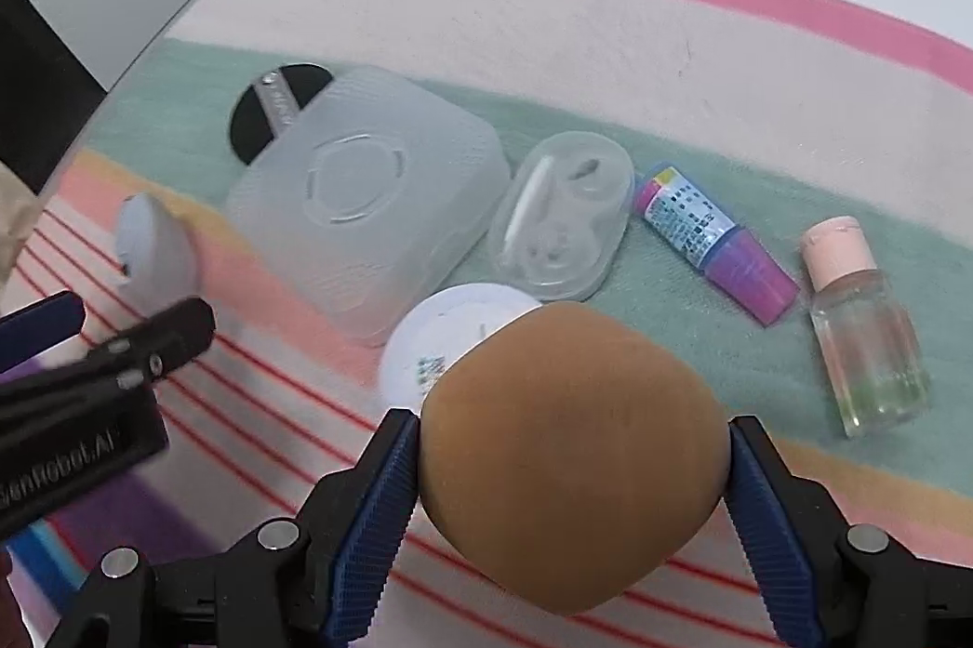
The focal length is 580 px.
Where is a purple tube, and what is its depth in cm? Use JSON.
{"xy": [700, 232], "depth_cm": 16.2}
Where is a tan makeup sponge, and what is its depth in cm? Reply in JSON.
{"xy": [571, 446], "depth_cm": 10.2}
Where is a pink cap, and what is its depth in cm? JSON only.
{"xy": [834, 249], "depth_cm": 15.1}
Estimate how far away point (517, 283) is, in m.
0.171
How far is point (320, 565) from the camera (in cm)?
6.6
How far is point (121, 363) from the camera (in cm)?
11.2
